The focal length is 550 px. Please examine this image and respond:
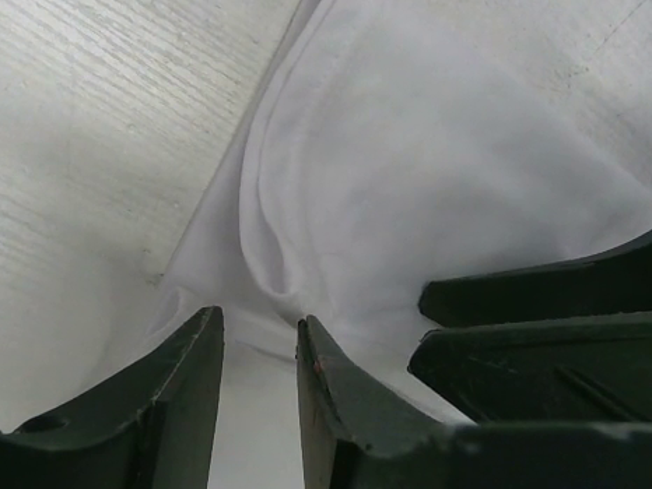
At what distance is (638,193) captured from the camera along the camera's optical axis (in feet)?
0.899

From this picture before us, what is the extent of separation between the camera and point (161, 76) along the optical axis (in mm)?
173

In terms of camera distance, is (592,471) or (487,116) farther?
(487,116)

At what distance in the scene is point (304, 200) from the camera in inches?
8.01

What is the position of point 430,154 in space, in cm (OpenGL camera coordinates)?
(4.0, 3.5, -22.1)

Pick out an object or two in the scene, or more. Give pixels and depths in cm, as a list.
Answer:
- white cloth (392, 157): 21.4 cm

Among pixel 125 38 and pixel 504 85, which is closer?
pixel 125 38

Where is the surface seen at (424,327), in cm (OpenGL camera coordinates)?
(4.1, -3.5, -23.7)

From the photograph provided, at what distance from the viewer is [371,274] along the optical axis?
0.221 metres

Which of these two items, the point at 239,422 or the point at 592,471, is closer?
the point at 592,471

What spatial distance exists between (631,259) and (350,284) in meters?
0.105

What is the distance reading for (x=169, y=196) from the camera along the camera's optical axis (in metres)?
0.182

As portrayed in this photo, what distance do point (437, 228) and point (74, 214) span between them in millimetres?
139

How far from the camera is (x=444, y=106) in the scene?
219 mm

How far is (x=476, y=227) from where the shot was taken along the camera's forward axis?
0.780 ft

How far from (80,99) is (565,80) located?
0.194 metres

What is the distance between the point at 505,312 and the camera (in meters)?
0.225
